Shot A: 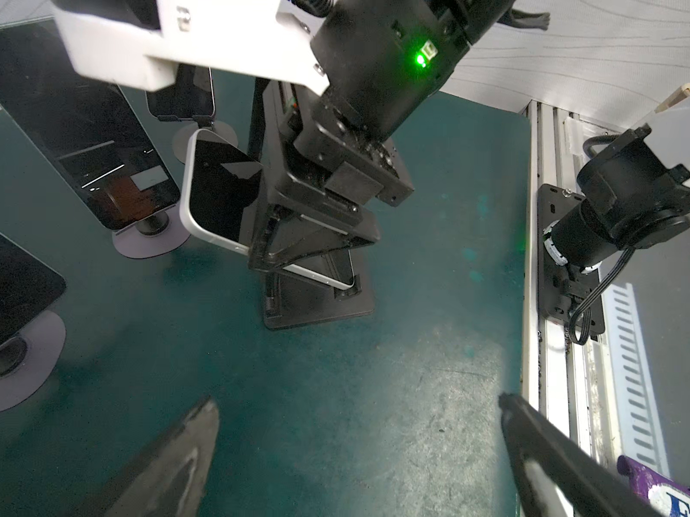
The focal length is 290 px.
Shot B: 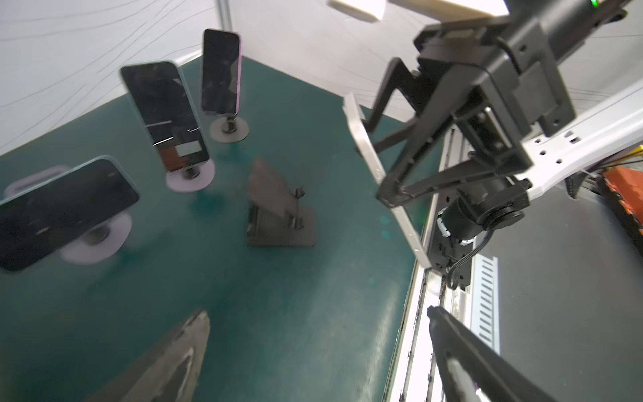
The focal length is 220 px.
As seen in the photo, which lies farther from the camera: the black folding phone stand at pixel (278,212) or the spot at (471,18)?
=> black folding phone stand at pixel (278,212)
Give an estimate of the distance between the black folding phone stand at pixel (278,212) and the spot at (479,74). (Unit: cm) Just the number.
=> 24.6
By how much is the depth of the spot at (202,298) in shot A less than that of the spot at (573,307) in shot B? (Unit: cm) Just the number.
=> 5.9
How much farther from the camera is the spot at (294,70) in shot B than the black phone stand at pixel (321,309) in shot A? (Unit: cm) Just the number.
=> 41.7
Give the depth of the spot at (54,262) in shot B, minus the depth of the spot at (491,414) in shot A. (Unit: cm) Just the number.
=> 4.2
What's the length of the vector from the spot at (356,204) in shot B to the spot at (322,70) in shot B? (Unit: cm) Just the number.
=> 44.4
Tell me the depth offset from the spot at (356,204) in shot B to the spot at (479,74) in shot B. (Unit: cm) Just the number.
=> -33.3
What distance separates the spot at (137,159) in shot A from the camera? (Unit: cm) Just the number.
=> 26.6
